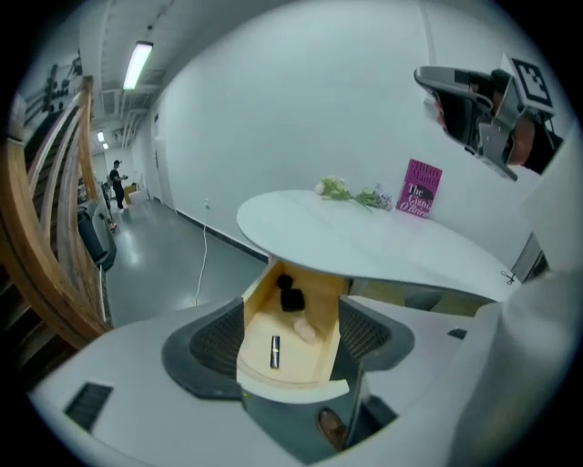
closer to camera (the spot at pixel 310,201 vs the spot at pixel 271,218):
the spot at pixel 271,218
depth reading for the spot at pixel 245,182:
100 cm
distance camera to the spot at pixel 230,202:
118 cm
depth order the spot at pixel 273,303 vs the spot at pixel 345,109 - farther:
the spot at pixel 345,109
depth to the spot at pixel 303,311:
36 cm
Euclidean distance the spot at pixel 245,182 to the spot at pixel 230,202:
30 cm
the spot at pixel 345,109–the spot at pixel 303,311 distance:
87 cm
